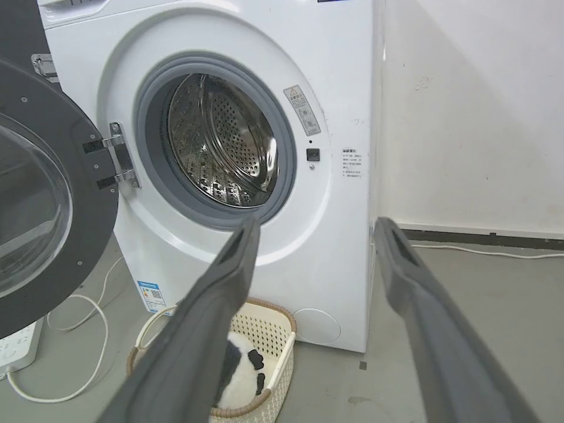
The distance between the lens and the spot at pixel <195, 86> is 65.7 cm.
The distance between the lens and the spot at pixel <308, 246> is 55.3 cm.
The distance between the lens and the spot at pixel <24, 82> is 47.8 cm.
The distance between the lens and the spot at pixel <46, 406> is 66.0 cm.
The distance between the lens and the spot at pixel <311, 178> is 50.9 cm.
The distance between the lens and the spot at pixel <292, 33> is 39.9 cm.
